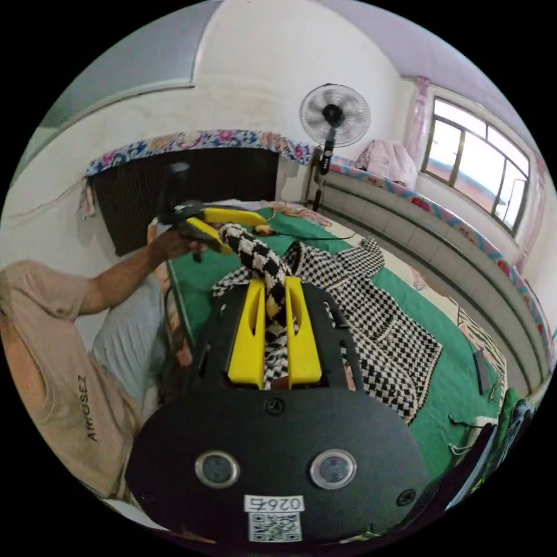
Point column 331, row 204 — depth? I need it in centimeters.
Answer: ~156 centimetres
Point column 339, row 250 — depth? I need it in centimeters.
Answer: ~75 centimetres
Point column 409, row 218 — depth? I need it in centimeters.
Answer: ~101 centimetres
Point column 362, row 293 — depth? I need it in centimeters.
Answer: ~54 centimetres
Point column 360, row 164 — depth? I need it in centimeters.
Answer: ~185 centimetres
